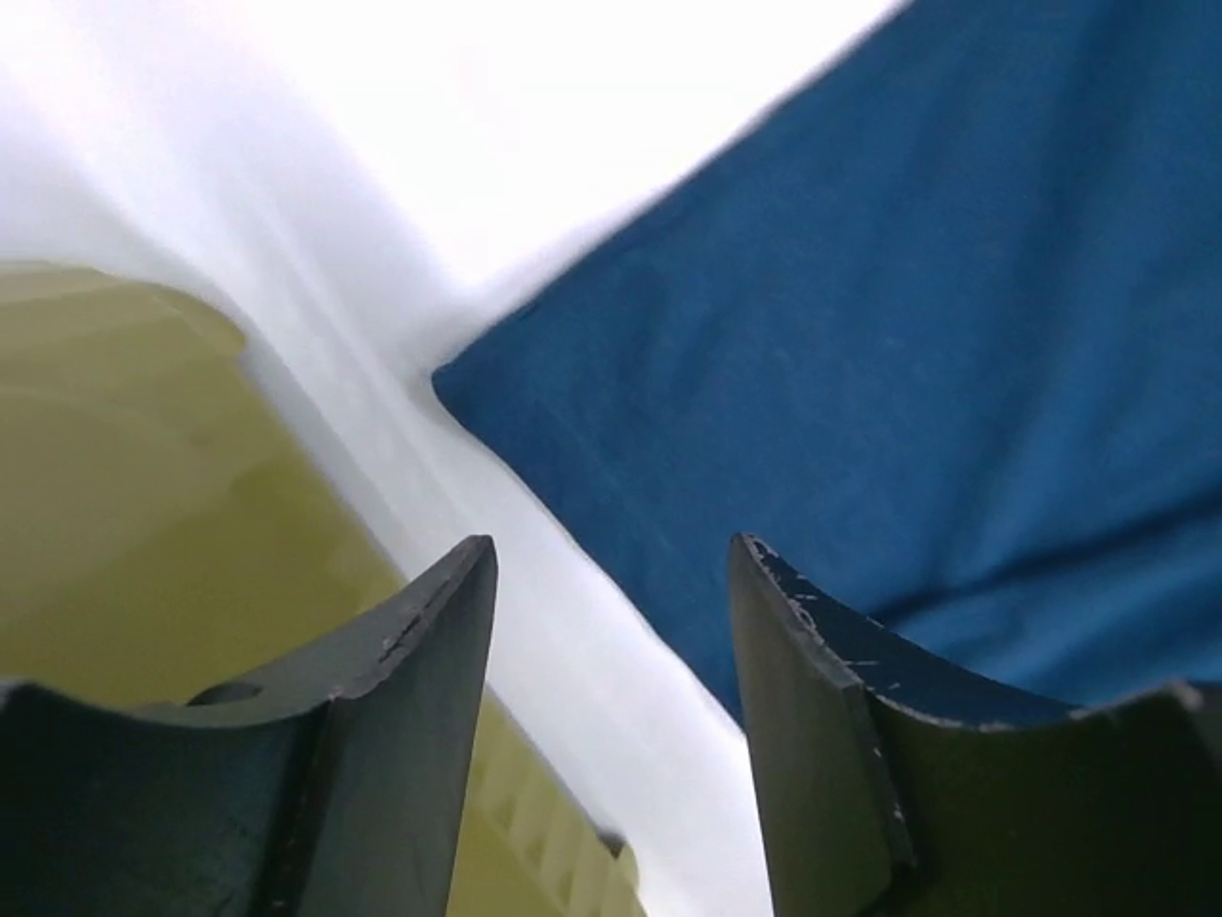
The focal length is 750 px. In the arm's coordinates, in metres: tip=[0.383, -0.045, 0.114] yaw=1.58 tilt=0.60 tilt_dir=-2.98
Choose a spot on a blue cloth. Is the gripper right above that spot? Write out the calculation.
Blue cloth: pixel (905, 344)
Going straight down, the gripper lands at: (637, 415)
Gap right in the image ≈ 0.083 m
Gap up in the image ≈ 0.024 m
Image right, in the arm's axes = (cos(yaw), sin(yaw)) = (cos(1.58), sin(1.58)) = (-0.009, 1.000)
Image up, in the arm's axes = (-sin(yaw), cos(yaw)) = (-1.000, -0.009)
Move = gap right * image right + gap up * image up = 0.083 * (-0.009, 1.000) + 0.024 * (-1.000, -0.009) = (-0.025, 0.083) m
Target = tip + move = (0.383, -0.045) + (-0.025, 0.083) = (0.358, 0.038) m
Length of the move = sqrt((-0.025)^2 + 0.083^2) = 0.087 m
Lined up (within 0.02 m)? 0.087 >= 0.02, so no
